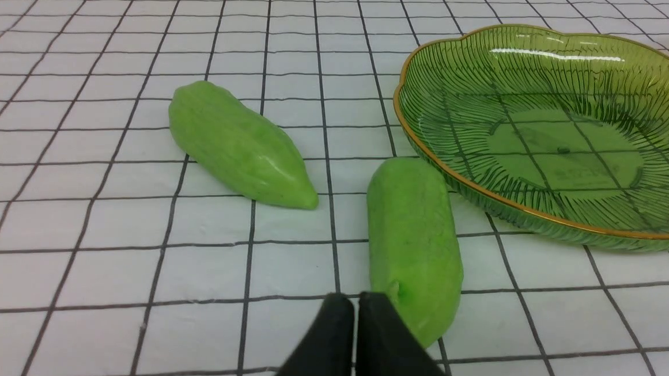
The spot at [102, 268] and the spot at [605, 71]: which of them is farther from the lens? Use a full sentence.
As for the spot at [102, 268] and the spot at [605, 71], the farther away is the spot at [605, 71].
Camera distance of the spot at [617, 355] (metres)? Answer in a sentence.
The distance from the camera to the spot at [617, 355] comes out to 0.245 m.
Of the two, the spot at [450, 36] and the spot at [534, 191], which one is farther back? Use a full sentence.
In this photo, of the spot at [450, 36] and the spot at [534, 191], the more distant one is the spot at [450, 36].
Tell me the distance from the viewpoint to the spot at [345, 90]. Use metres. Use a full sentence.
Relative to the camera, the spot at [345, 90] sits at a depth of 0.420 m.
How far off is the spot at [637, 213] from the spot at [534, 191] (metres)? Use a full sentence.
The distance of the spot at [534, 191] from the spot at [637, 213] is about 0.060 m.
